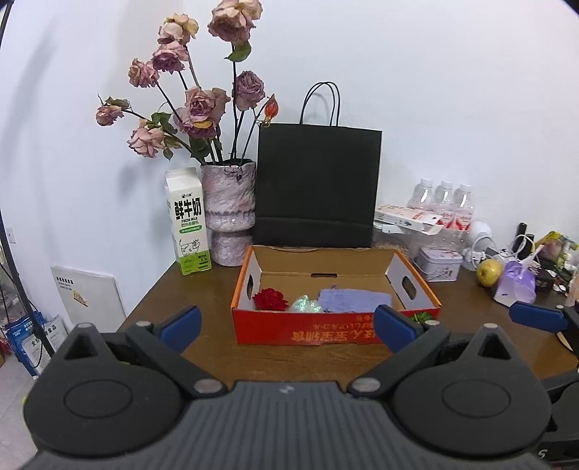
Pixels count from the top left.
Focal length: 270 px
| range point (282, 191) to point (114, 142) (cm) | 54.5 |
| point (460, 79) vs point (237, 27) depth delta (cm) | 22.6 |
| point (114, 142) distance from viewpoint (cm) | 64.3 |
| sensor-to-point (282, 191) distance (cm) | 55.7 |
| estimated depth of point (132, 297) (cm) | 85.6 |
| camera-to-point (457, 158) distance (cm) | 58.9 |
